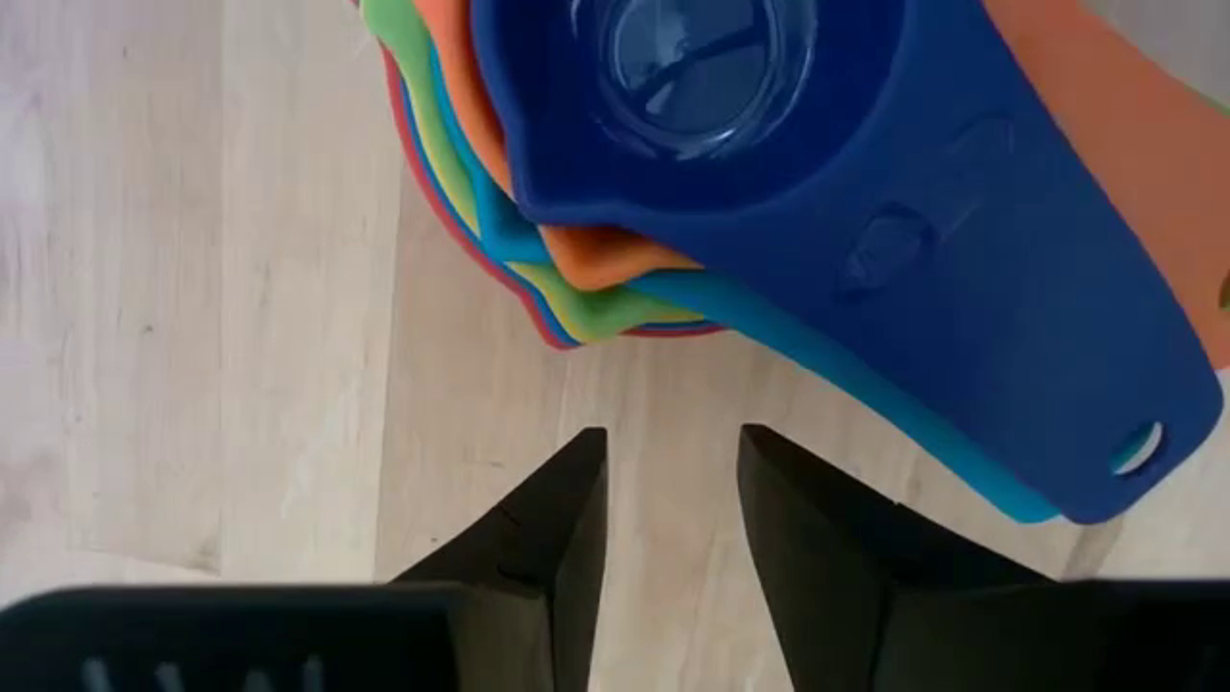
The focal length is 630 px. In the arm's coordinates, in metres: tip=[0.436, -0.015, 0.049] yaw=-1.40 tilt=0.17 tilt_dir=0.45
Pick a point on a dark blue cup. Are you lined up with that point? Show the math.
Dark blue cup: pixel (771, 116)
Going straight down, the gripper lands at: (670, 391)
Gap right in the picture ≈ 0.010 m
Gap up in the picture ≈ 0.053 m
Picture right, in the arm's axes = (cos(yaw), sin(yaw)) = (cos(-1.40), sin(-1.40)) = (0.170, -0.985)
Picture up, in the arm's axes = (-sin(yaw), cos(yaw)) = (0.985, 0.170)
Move = gap right · picture right + gap up · picture up = 0.010 · (0.170, -0.985) + 0.053 · (0.985, 0.170) = (0.054, -0.001) m
New position = tip + move = (0.436, -0.015) + (0.054, -0.001) = (0.490, -0.016) m
Distance to move = √(0.054² + (-0.001)²) = 0.054 m
Lined up (within 0.02 m)? 0.054 ≥ 0.02, so no
